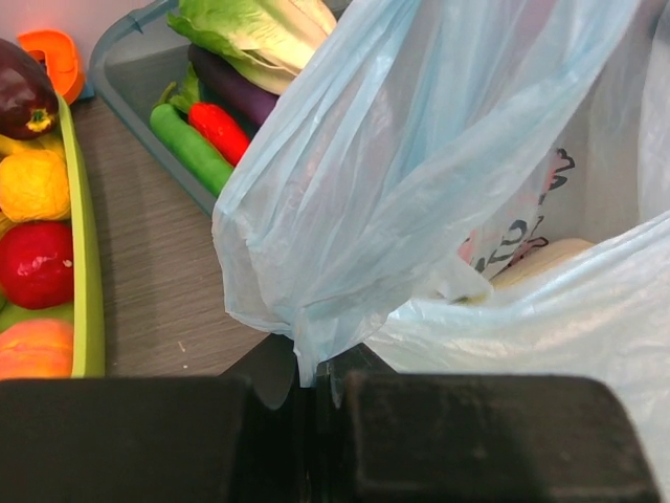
### distance camera point (132, 355)
Round it.
38 centimetres

### Please report the distance between the lens and point (225, 22). Round it.
40 centimetres

### how far point (132, 355) from point (530, 56)
Round it.
37 centimetres

